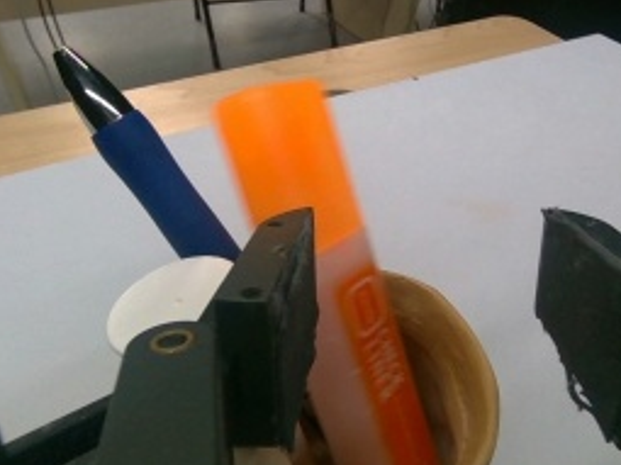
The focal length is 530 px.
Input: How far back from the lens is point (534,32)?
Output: about 0.482 meters
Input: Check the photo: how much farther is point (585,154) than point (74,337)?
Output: about 0.088 meters
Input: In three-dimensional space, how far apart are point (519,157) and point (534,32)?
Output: about 0.247 meters
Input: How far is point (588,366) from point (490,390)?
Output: about 0.028 meters
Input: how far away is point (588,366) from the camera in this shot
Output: about 0.083 meters
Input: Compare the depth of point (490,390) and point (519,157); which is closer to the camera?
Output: point (490,390)
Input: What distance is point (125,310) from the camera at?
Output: about 0.104 meters
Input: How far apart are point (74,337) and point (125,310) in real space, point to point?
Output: about 0.129 meters
